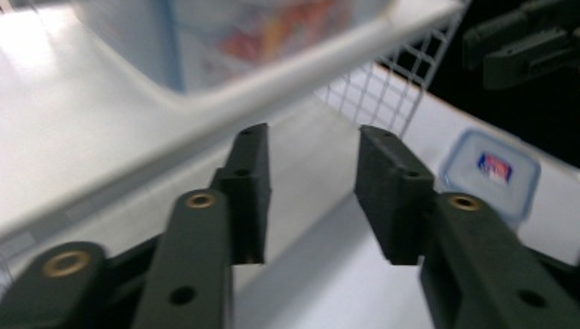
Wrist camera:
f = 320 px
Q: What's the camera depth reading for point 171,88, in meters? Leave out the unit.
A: 0.137
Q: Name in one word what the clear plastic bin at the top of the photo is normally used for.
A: Storage
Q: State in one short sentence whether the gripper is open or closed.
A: The gripper is open.
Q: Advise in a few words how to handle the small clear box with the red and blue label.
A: Grip its sides gently, without squeezing.
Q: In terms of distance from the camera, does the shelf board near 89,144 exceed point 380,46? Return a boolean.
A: False
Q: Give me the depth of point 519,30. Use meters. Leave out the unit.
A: 0.203
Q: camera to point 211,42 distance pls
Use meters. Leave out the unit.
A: 0.126
